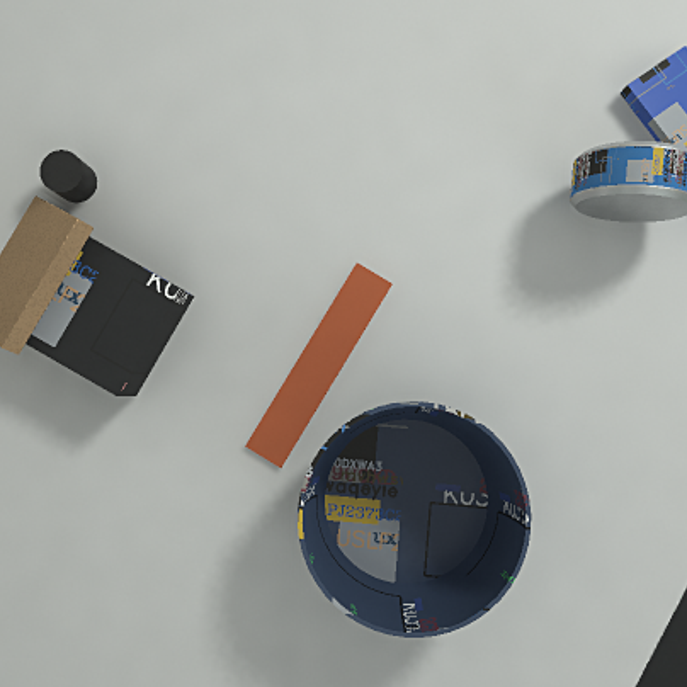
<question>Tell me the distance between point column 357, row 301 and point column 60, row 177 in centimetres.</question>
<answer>23.0 centimeters</answer>
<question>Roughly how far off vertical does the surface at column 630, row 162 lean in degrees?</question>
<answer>65°</answer>
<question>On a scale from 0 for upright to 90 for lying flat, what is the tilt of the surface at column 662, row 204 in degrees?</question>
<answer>1°</answer>
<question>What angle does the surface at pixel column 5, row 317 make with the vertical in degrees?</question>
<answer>47°</answer>
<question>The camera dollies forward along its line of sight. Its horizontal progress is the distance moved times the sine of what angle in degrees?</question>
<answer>3°</answer>
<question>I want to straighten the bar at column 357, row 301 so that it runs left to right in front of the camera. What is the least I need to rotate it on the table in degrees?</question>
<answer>59°</answer>
